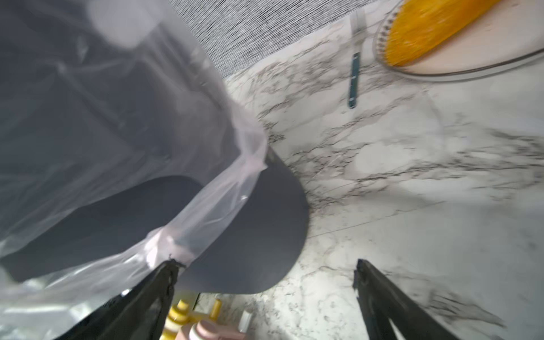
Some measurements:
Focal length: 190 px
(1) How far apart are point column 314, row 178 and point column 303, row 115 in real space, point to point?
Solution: 5.5 inches or so.
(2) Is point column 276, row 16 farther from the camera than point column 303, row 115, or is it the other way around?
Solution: Point column 276, row 16, by depth.
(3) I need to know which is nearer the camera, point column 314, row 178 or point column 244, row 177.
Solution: Point column 244, row 177 is nearer.
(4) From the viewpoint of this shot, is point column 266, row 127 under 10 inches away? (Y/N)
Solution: N.
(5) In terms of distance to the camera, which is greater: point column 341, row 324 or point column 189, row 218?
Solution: The more distant is point column 341, row 324.
